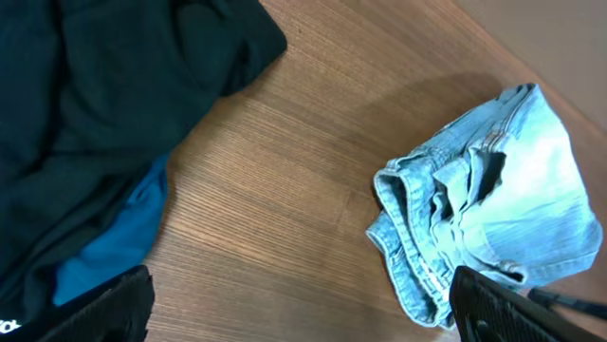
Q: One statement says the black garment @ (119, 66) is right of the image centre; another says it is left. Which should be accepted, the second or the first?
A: The second.
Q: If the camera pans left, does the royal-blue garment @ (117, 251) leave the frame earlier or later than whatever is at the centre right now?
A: Later.
